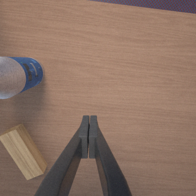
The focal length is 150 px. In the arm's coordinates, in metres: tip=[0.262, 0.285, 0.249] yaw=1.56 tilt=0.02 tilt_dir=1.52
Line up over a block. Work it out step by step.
Block: pixel (24, 151)
Where the gripper would land: (91, 88)
Gap right in the image ≈ -0.154 m
Gap up in the image ≈ -0.141 m
Image right, in the arm's axes = (cos(yaw), sin(yaw)) = (cos(1.56), sin(1.56)) = (0.011, 1.000)
Image up, in the arm's axes = (-sin(yaw), cos(yaw)) = (-1.000, 0.011)
Move = gap right × image right + gap up × image up = -0.154 × (0.011, 1.000) + (-0.141) × (-1.000, 0.011) = (0.139, -0.156) m
New position = tip + move = (0.262, 0.285) + (0.139, -0.156) = (0.401, 0.129) m
Length of the move = √(0.139² + (-0.156)²) = 0.209 m
Lined up before the move (within 0.02 m)? 0.209 ≥ 0.02, so no
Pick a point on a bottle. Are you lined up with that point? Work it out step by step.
Bottle: pixel (19, 75)
Where the gripper would land: (91, 88)
Gap right in the image ≈ -0.104 m
Gap up in the image ≈ 0.042 m
Image right, in the arm's axes = (cos(yaw), sin(yaw)) = (cos(1.56), sin(1.56)) = (0.011, 1.000)
Image up, in the arm's axes = (-sin(yaw), cos(yaw)) = (-1.000, 0.011)
Move = gap right × image right + gap up × image up = -0.104 × (0.011, 1.000) + 0.042 × (-1.000, 0.011) = (-0.043, -0.104) m
New position = tip + move = (0.262, 0.285) + (-0.043, -0.104) = (0.219, 0.181) m
Length of the move = √((-0.043)² + (-0.104)²) = 0.113 m
Lined up (within 0.02 m)? 0.113 ≥ 0.02, so no
